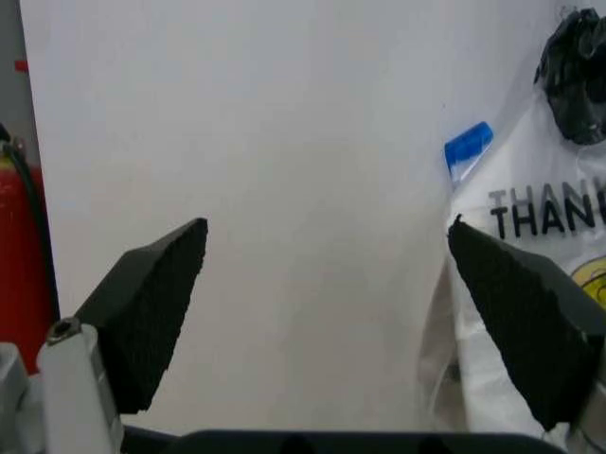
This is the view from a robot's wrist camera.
[request] What's the camera depth reading for pixel (448, 308) in centimetres? Return JSON.
[reply] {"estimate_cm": 44.6}
[request] Guess how far pixel (237, 321) is from the lens. I need it in centimetres. Return JSON.
[reply] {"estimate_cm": 53.8}
[request] how far past pixel (511, 206) is pixel (223, 322), depth-wise
I need it in centimetres. Return JSON.
[reply] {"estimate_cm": 13.5}
[request] Tell me: pixel (454, 172) or pixel (261, 363), which is nearer the camera? Return JSON.
[reply] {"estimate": "pixel (454, 172)"}
